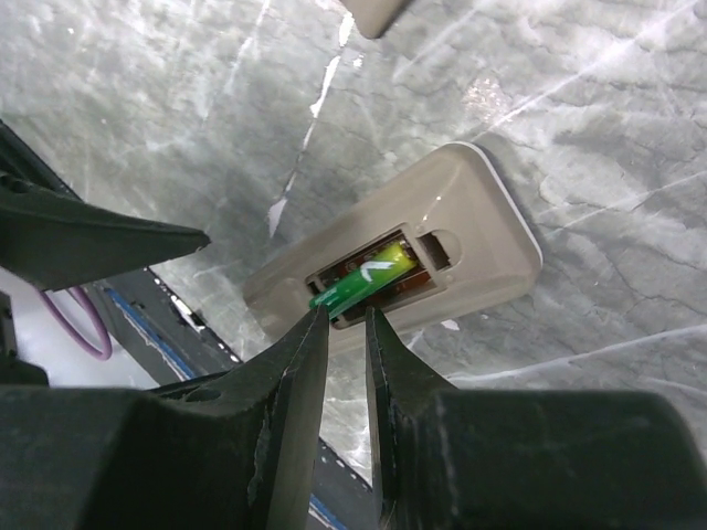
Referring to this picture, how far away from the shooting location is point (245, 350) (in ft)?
0.854

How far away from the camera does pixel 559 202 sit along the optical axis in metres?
0.123

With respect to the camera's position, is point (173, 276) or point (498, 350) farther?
point (173, 276)

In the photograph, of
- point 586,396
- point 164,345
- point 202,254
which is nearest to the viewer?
point 586,396

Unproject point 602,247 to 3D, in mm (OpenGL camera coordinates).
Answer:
(68, 4, -122)

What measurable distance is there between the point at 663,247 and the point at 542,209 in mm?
32

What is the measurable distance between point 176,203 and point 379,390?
0.639 feet

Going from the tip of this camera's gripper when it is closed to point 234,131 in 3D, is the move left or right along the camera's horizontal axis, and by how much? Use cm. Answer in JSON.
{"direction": "left", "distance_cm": 4.9}

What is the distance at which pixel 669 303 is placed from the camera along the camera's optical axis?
0.388ft

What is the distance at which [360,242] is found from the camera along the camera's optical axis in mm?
143

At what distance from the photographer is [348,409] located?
22.7 centimetres

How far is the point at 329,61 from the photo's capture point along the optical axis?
0.474ft

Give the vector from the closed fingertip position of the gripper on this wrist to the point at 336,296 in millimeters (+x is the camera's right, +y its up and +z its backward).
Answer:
(-4, 6, -7)

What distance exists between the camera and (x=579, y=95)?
0.358 feet

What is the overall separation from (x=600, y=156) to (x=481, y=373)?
0.090 metres

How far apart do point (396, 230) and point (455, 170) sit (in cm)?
2.6

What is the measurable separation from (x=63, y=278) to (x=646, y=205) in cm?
22.3

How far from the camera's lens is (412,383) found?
81 millimetres

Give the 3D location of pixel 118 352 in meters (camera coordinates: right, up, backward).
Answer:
(-0.213, -0.079, -0.378)

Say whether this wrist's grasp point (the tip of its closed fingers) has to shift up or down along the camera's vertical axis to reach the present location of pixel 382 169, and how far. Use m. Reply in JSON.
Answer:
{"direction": "up", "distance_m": 0.051}

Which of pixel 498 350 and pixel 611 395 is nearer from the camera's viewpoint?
pixel 611 395

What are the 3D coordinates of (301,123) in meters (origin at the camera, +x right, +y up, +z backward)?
(-0.023, 0.052, -0.163)

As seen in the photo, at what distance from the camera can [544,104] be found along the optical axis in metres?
0.115

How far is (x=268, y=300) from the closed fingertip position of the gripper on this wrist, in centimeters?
4.9

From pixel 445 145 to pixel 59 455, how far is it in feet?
0.378

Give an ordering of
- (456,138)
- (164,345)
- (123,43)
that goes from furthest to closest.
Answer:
(164,345)
(123,43)
(456,138)

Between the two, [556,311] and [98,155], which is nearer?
[556,311]
